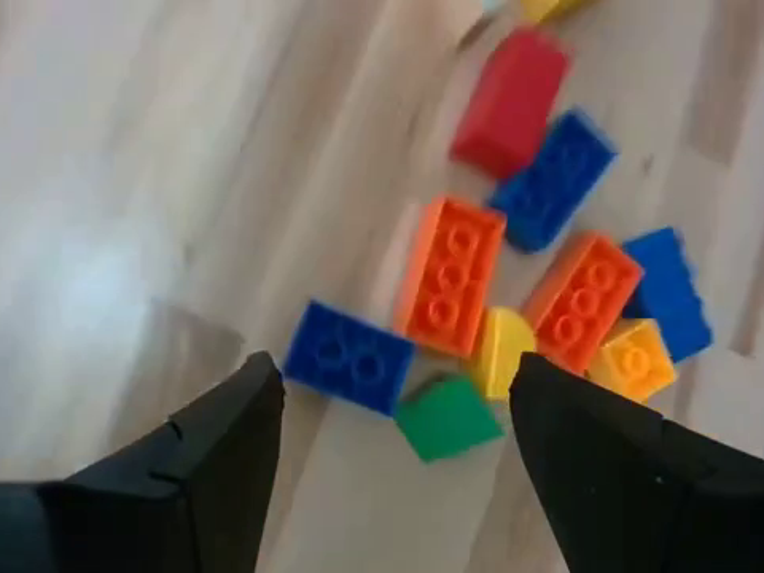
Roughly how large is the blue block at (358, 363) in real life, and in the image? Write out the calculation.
Real span: about 4.7 cm
Edges: (295, 336), (402, 382)
Span in the image = sqrt((402 - 295)^2 + (382 - 336)^2) = 116 px
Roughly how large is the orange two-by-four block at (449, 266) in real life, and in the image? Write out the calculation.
Real span: about 6.4 cm
Edges: (429, 348), (466, 203)
Span in the image = sqrt((466 - 429)^2 + (348 - 203)^2) = 150 px
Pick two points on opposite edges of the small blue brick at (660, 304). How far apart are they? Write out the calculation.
Real span: about 6.2 cm
Edges: (639, 237), (679, 360)
Span in the image = sqrt((679 - 639)^2 + (360 - 237)^2) = 129 px
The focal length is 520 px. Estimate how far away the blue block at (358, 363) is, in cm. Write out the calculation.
Distance = focal length * real span / span in the image = 520 * 4.7 / 116 = 21.1 cm
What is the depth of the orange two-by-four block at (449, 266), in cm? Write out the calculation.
Distance = focal length * real span / span in the image = 520 * 6.4 / 150 = 22.2 cm
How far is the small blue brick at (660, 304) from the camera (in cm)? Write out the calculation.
Distance = focal length * real span / span in the image = 520 * 6.2 / 129 = 25.0 cm
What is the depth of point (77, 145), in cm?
20.1
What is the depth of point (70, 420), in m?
0.192
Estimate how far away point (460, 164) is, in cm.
24.7
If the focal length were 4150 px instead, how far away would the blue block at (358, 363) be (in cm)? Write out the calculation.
Distance = focal length * real span / span in the image = 4150 * 4.7 / 116 = 168.1 cm
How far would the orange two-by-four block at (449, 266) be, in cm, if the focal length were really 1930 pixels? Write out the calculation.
Distance = focal length * real span / span in the image = 1930 * 6.4 / 150 = 82.3 cm
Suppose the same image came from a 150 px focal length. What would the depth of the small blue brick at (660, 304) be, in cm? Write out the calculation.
Distance = focal length * real span / span in the image = 150 * 6.2 / 129 = 7.2 cm
